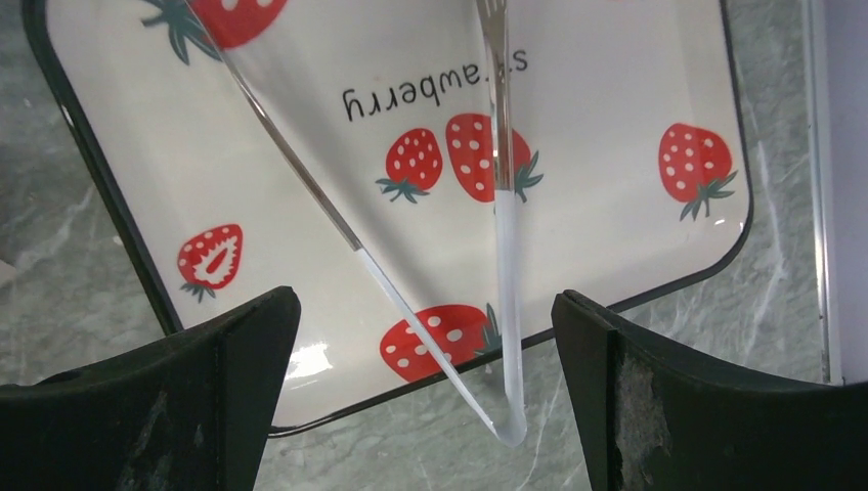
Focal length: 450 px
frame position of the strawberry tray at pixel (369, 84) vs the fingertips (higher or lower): higher
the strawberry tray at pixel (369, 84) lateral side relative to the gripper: left
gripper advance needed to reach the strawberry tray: 14.0 centimeters
